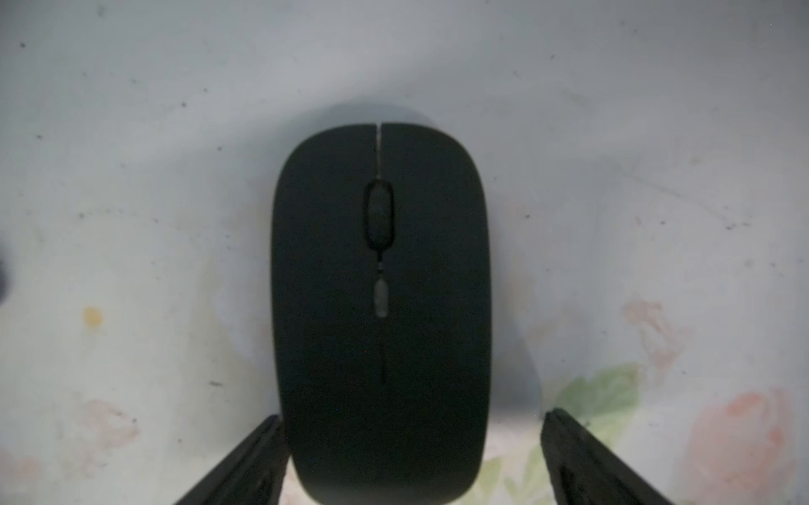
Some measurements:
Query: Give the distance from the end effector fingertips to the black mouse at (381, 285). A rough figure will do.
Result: 52 mm.
